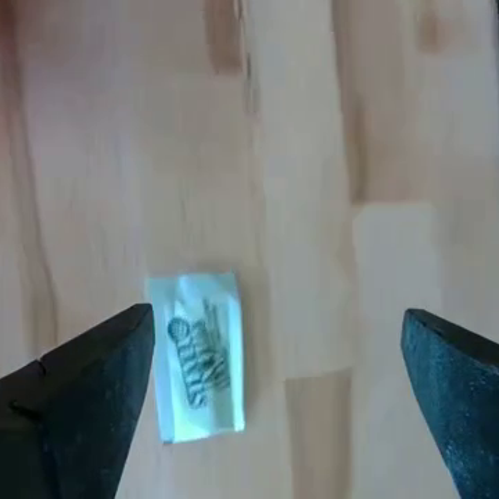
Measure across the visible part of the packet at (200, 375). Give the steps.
Real size ≈ 6.3 cm
Opposite edges: (192, 275), (205, 437)
Size in pixels = √((205 - 192)² + (437 - 275)²) = 163 px
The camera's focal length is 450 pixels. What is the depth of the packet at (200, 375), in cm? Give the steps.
Distance from the camera = focal length · real size / size in pixels = 450 · 6.3 / 163 = 17.4 cm
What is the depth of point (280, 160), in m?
0.192
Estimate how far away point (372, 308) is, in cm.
20.4
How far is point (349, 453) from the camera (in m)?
0.198
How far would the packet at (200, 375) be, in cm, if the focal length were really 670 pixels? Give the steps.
Distance from the camera = focal length · real size / size in pixels = 670 · 6.3 / 163 = 25.9 cm
